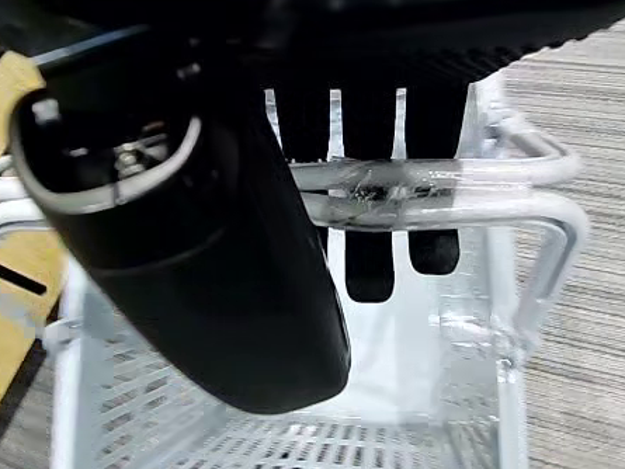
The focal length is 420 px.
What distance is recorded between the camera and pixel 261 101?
64 mm

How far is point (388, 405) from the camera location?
1.302 feet

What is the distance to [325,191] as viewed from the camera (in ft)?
0.323

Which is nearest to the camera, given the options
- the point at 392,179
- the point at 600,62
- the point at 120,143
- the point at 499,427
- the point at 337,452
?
the point at 120,143

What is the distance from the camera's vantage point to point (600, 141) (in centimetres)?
73.0

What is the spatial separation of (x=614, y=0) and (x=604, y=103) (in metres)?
0.906

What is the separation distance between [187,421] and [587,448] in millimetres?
500

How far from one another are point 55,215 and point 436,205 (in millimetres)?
74

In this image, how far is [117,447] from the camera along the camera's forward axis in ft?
1.021

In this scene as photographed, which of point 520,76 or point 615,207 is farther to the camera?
point 520,76

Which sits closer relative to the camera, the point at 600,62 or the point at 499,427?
the point at 499,427

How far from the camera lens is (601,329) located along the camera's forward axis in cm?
59.1

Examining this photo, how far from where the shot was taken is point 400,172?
96 mm

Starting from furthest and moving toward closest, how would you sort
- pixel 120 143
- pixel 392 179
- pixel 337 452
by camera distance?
1. pixel 337 452
2. pixel 392 179
3. pixel 120 143

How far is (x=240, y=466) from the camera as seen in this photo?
331mm

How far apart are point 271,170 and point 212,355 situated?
0.034m

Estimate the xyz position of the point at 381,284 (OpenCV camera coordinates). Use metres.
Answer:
(0.021, 0.015, 0.129)

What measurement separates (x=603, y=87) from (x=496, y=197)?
901mm

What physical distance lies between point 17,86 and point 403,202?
638 millimetres

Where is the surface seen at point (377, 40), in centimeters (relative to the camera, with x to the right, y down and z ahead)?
(0.8, -2.5, 5.3)

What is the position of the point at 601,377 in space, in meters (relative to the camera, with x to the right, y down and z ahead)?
(0.393, 0.193, 0.565)

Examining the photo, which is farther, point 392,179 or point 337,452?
point 337,452

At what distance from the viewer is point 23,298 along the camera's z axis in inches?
24.29
